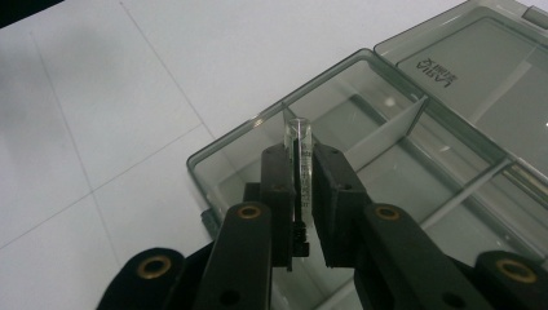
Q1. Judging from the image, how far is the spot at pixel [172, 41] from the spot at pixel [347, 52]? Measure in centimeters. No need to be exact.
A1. ~16 cm

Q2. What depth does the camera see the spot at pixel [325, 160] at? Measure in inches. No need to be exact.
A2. ~4 in

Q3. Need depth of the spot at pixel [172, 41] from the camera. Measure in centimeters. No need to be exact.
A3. ~26 cm

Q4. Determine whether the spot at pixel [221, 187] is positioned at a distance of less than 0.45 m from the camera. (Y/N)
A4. Y

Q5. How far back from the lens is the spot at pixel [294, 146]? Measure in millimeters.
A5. ~95 mm

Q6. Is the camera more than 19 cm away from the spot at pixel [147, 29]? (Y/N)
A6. Y

